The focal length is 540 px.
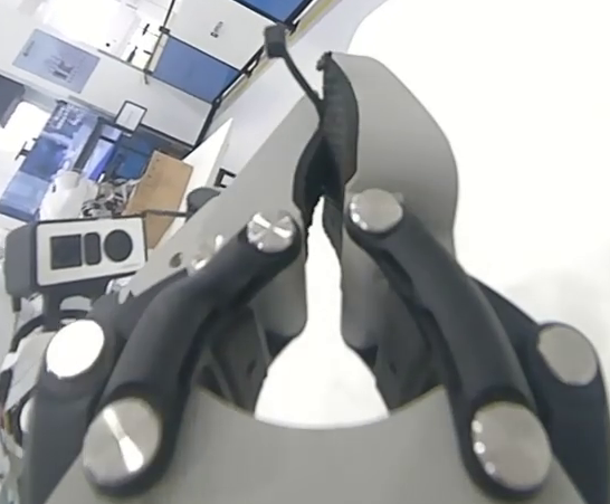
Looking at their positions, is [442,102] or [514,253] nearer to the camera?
[514,253]

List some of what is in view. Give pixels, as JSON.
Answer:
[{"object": "zip tie", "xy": [280, 50]}]

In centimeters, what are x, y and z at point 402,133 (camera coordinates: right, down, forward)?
(2.1, -2.4, 9.9)

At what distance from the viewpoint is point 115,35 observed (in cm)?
564.4

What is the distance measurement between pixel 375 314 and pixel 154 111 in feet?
16.39

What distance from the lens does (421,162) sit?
0.318ft

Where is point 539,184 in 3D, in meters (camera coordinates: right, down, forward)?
(0.143, -0.041, 0.294)

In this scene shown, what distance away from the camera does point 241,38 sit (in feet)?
13.23

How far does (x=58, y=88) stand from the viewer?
14.356 feet

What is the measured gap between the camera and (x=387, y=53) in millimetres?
555

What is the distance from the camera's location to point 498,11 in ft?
1.24

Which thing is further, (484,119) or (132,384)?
(484,119)

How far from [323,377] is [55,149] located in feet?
15.22

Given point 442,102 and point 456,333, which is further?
point 442,102

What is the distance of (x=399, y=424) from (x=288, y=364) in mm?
466

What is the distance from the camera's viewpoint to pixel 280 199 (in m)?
0.10

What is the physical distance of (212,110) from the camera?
16.419 ft

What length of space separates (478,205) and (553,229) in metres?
0.07
